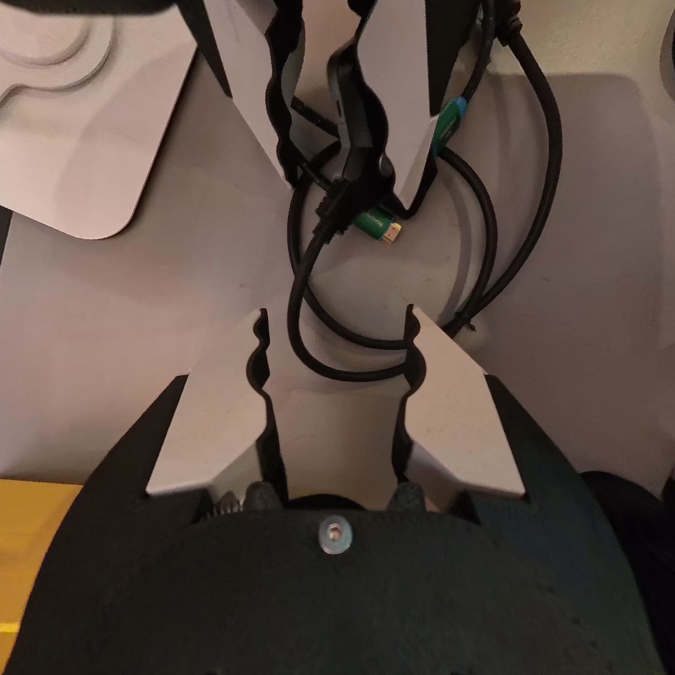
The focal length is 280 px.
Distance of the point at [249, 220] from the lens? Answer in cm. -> Roughly 20.0 centimetres
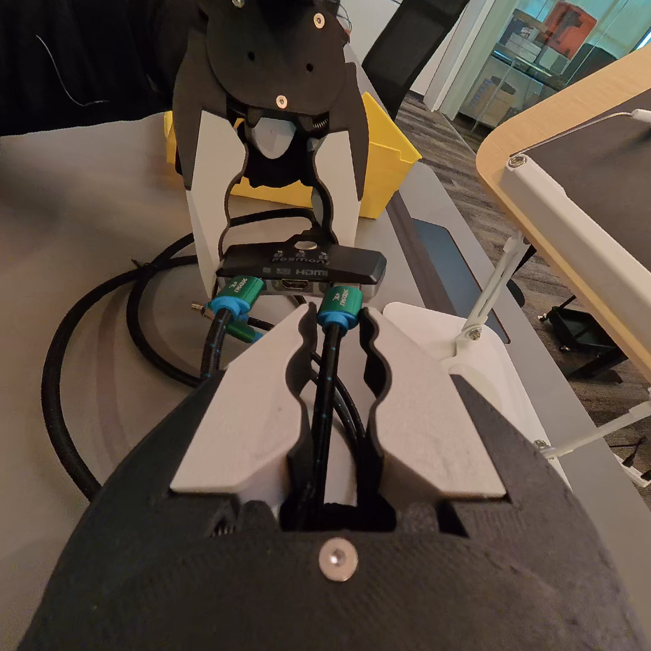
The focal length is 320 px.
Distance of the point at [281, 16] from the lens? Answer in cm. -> Roughly 16.9 centimetres
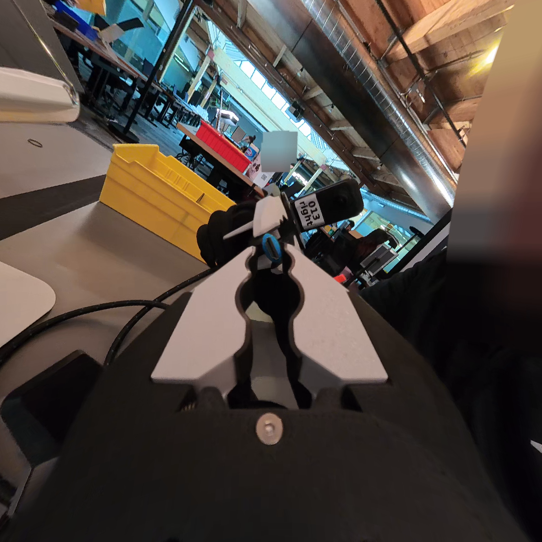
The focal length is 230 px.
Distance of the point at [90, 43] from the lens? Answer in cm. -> Roughly 204.9 centimetres
